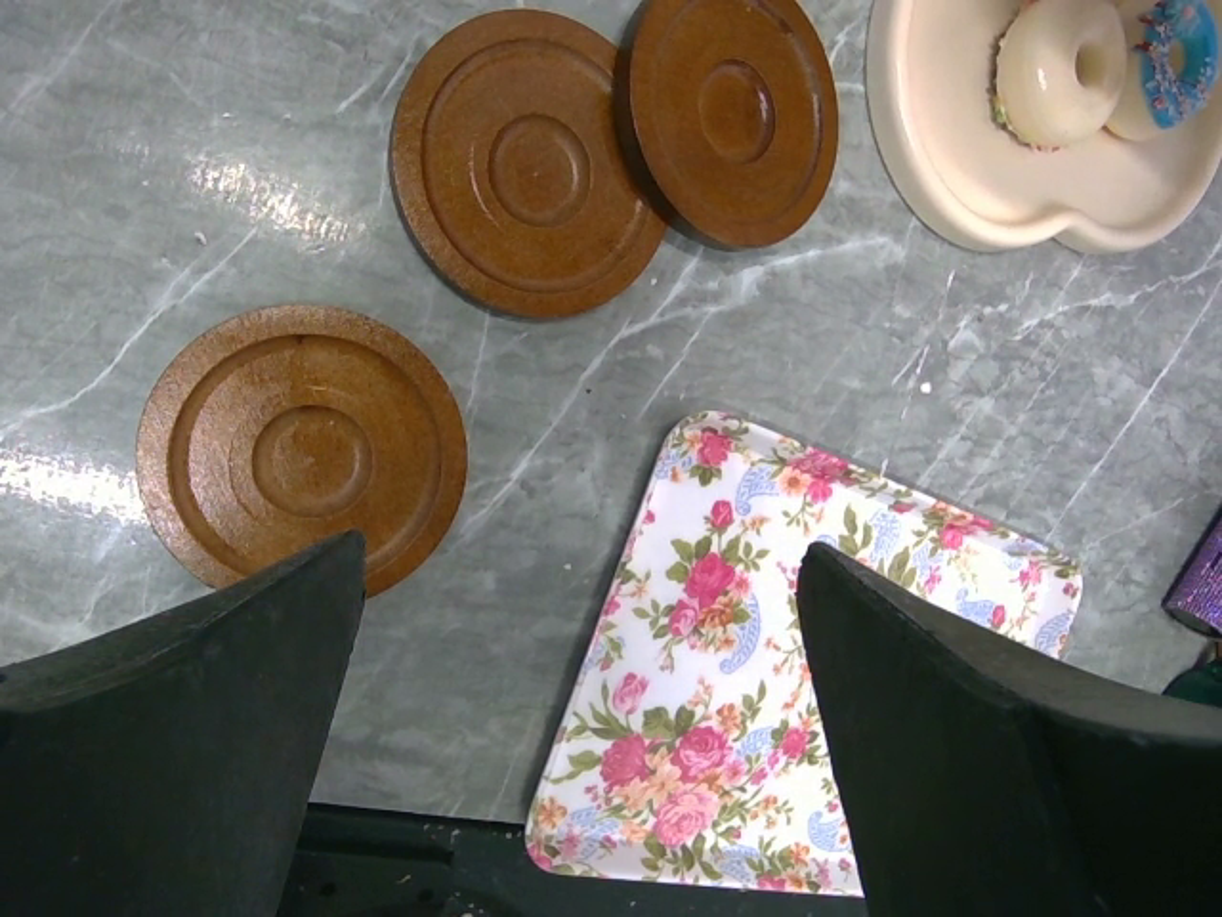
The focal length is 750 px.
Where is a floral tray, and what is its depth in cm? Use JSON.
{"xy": [690, 768], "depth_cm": 35.9}
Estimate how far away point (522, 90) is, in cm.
27.2
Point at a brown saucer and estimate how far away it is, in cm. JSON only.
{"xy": [298, 425], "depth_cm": 26.3}
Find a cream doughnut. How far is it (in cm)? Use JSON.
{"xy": [1062, 56], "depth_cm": 34.2}
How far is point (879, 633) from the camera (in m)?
0.104
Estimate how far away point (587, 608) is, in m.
0.328
